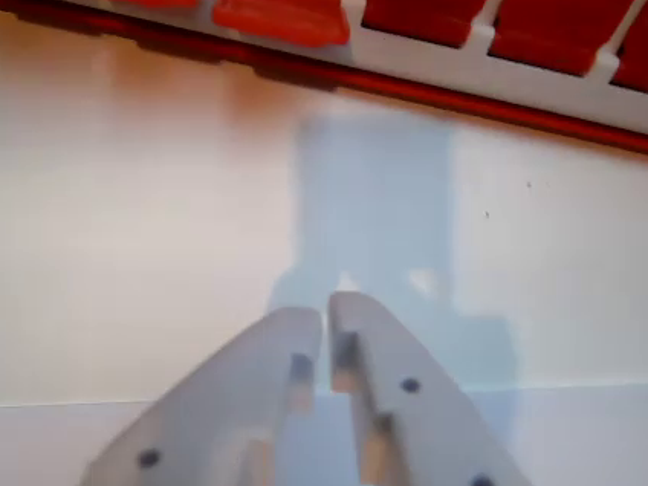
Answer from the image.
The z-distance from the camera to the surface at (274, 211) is 143 millimetres.
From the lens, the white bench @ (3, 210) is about 131 millimetres away.
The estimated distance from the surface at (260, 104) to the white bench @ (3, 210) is 73 millimetres.
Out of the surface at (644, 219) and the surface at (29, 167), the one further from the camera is the surface at (644, 219).
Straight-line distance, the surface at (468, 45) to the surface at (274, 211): 63 millimetres.
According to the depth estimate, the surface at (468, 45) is 135 millimetres from the camera.
